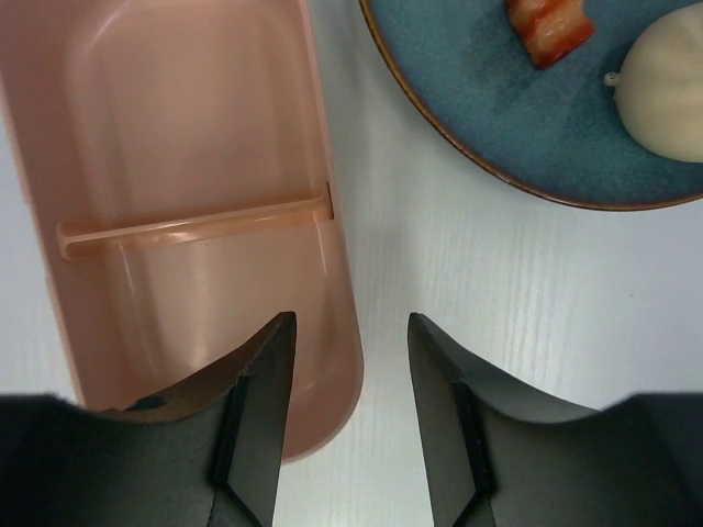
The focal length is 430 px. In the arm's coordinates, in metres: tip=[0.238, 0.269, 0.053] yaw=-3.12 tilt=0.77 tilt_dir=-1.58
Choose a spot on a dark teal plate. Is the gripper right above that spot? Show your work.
Dark teal plate: pixel (545, 131)
Going straight down, the gripper lands at: (350, 313)
Error right in the picture ~ 0.080 m
Error up in the picture ~ 0.071 m
Picture right, in the arm's axes = (cos(yaw), sin(yaw)) = (cos(-3.12), sin(-3.12)) = (-1.000, -0.022)
Picture up, in the arm's axes = (-sin(yaw), cos(yaw)) = (0.022, -1.000)
Move = error right * picture right + error up * picture up = 0.080 * (-1.000, -0.022) + 0.071 * (0.022, -1.000) = (-0.078, -0.073) m
New position = tip + move = (0.238, 0.269) + (-0.078, -0.073) = (0.160, 0.196) m
Length of the move = sqrt((-0.078)**2 + (-0.073)**2) = 0.107 m
Lined up (within 0.02 m)? 0.107 >= 0.02, so no
